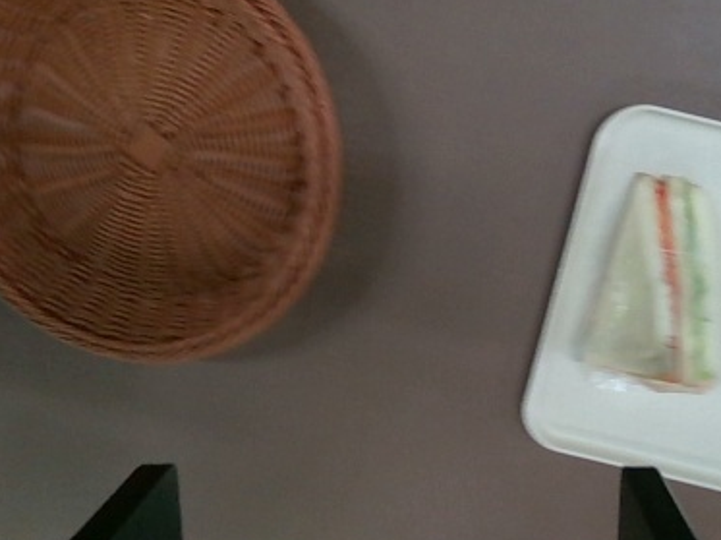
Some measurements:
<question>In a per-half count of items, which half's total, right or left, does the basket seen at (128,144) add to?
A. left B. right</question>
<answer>A</answer>
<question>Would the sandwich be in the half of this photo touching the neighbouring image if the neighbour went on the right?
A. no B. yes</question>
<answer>B</answer>
